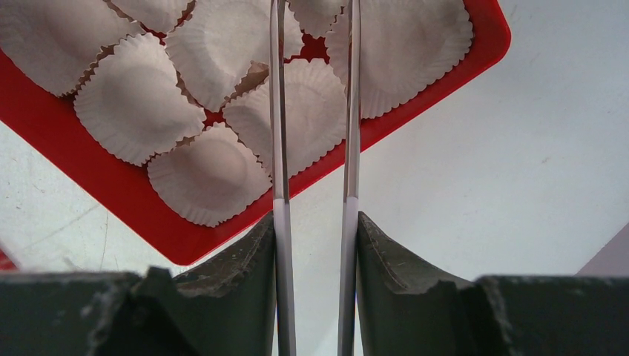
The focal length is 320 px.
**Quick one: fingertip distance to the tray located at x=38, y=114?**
around 19.0 cm

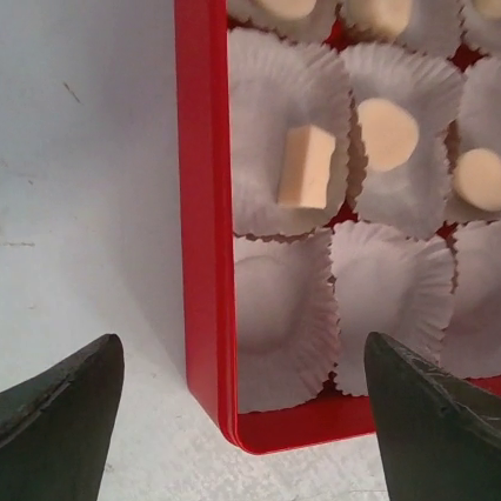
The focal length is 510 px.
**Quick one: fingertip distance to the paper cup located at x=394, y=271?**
around 12.9 cm

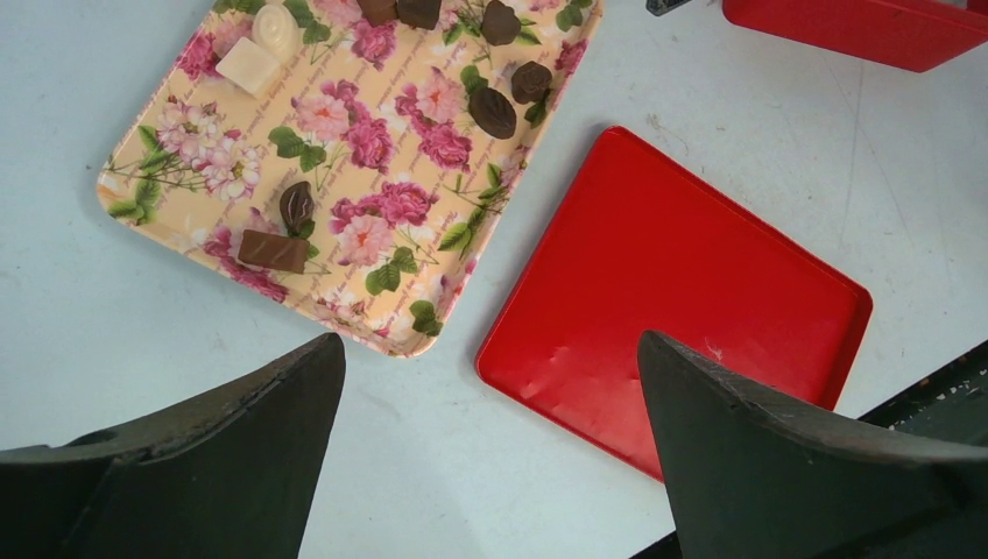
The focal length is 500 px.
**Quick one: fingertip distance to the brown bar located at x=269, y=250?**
around 20.1 cm

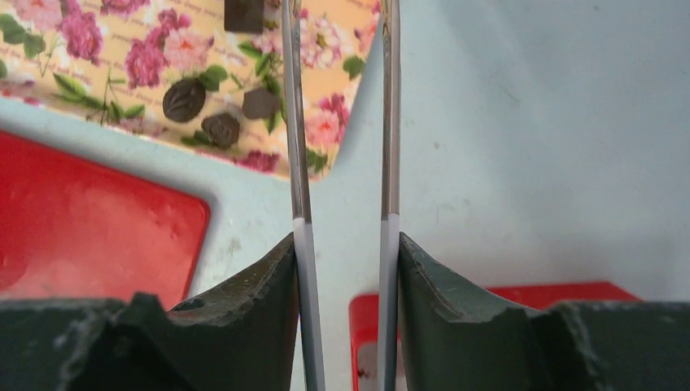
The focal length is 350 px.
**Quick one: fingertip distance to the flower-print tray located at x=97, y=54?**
around 24.9 cm

